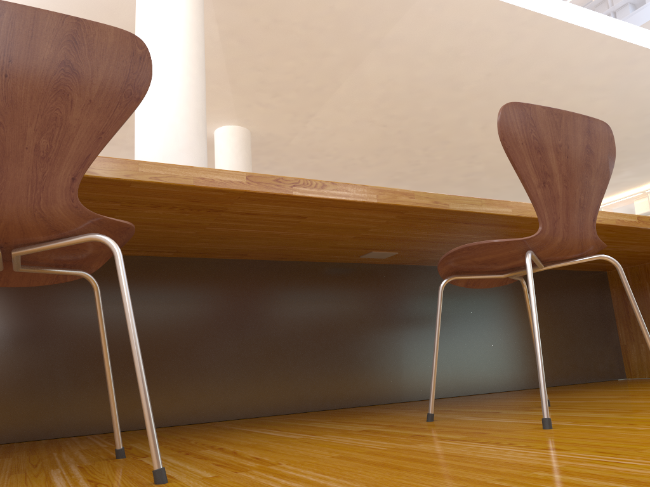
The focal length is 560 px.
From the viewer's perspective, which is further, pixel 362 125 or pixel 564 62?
pixel 362 125

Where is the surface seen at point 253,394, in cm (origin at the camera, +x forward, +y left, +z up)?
(195, 25, -52)

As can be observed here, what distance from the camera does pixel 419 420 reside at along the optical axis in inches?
56.4

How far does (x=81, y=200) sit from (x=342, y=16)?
4.03m

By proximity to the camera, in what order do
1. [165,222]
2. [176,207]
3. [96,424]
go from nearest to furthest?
[176,207]
[165,222]
[96,424]

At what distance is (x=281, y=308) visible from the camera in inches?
81.8

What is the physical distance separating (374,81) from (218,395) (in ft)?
15.1

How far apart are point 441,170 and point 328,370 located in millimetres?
6519

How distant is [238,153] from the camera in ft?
21.1

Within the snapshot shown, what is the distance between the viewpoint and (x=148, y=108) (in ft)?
10.8

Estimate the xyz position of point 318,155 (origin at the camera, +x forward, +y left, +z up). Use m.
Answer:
(7.47, 0.09, 1.18)

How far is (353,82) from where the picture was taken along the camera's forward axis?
5863 millimetres

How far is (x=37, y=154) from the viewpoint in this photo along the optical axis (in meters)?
0.82

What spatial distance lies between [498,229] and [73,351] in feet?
4.62

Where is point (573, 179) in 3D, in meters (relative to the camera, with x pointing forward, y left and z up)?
(1.29, -0.57, 0.15)

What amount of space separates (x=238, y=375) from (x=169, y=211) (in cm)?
75

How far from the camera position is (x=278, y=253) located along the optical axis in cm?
201

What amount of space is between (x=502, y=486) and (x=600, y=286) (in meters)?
2.66

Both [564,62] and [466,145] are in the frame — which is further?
[466,145]

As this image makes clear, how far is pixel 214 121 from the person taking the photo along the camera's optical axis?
20.9 feet

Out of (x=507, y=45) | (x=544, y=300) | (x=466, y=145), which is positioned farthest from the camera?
(x=466, y=145)

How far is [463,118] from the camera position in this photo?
22.1ft

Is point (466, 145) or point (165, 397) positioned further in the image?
point (466, 145)
